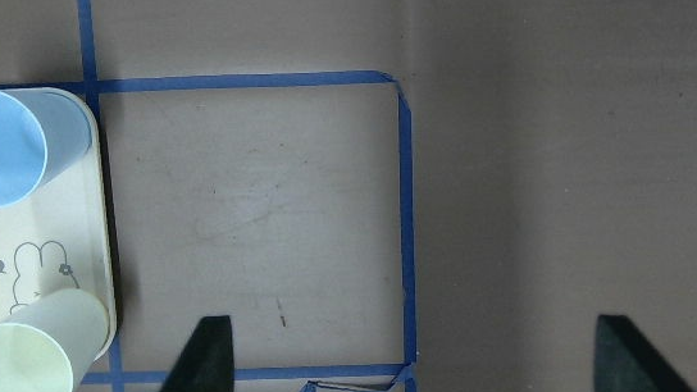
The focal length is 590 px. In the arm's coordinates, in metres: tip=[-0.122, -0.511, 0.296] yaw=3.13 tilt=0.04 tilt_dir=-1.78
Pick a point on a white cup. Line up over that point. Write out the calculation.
White cup: at (24, 364)
Spot straight below the gripper: (389, 159)
Error right in the image ≈ -0.278 m
Error up in the image ≈ -0.146 m
Image right, in the arm's axes = (cos(yaw), sin(yaw)) = (cos(3.13), sin(3.13)) = (-1.000, 0.012)
Image up, in the arm's axes = (-sin(yaw), cos(yaw)) = (-0.012, -1.000)
Move = error right × image right + error up × image up = -0.278 × (-1.000, 0.012) + (-0.146) × (-0.012, -1.000) = (0.280, 0.143) m
Goal = tip + move = (-0.122, -0.511) + (0.280, 0.143) = (0.158, -0.368) m
Length of the move = √(0.280² + 0.143²) = 0.314 m
Lined up before the move (within 0.02 m)? 0.314 ≥ 0.02, so no
